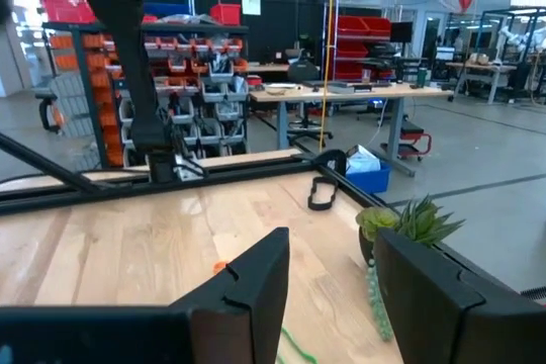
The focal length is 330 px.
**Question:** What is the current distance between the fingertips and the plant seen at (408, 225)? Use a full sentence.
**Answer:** The distance from the fingertips to the plant seen at (408, 225) is 344 millimeters.

